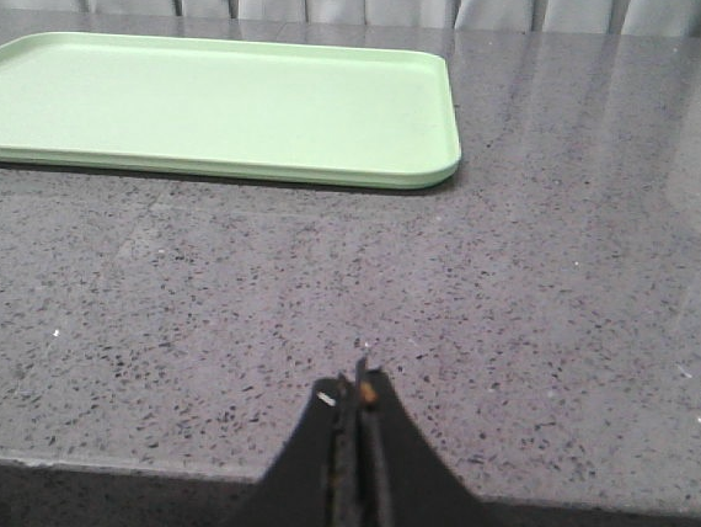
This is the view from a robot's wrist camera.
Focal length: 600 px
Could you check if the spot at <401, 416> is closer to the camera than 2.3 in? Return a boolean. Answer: False
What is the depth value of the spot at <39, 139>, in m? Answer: I'd estimate 0.369 m.
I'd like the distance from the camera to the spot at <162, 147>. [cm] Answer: 36.7 cm.
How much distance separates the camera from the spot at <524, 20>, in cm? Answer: Around 70.0 cm.
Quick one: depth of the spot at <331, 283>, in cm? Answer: 25.7 cm.
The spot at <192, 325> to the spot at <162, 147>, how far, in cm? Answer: Approximately 17.5 cm.
